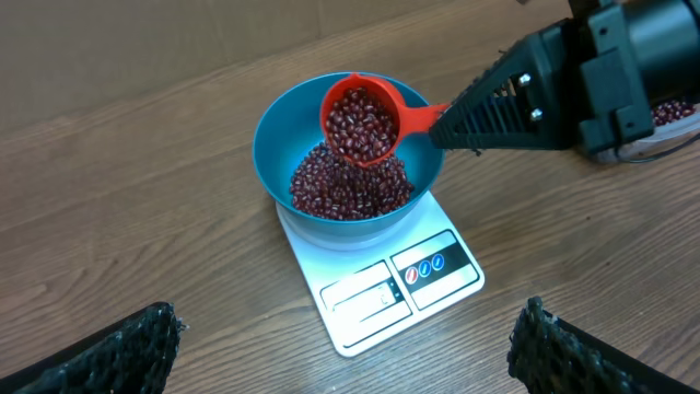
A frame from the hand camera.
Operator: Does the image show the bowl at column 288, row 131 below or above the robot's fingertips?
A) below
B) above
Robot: B
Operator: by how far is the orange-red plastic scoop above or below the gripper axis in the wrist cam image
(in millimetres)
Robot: 9 mm up.
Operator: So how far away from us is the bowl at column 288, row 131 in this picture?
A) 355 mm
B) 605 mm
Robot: A
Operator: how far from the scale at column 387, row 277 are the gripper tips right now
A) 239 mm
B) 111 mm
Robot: A
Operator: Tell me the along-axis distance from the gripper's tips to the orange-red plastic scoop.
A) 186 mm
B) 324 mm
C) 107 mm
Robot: A
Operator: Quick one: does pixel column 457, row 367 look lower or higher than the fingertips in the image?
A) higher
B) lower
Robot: B
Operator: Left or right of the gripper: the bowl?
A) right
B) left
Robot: B
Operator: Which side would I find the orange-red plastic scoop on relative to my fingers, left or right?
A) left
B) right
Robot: B
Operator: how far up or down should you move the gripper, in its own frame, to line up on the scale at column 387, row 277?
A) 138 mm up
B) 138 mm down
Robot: B
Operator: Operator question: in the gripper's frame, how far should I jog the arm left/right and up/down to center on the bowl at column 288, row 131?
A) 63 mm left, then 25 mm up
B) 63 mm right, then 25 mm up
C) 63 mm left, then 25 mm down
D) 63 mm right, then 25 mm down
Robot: C
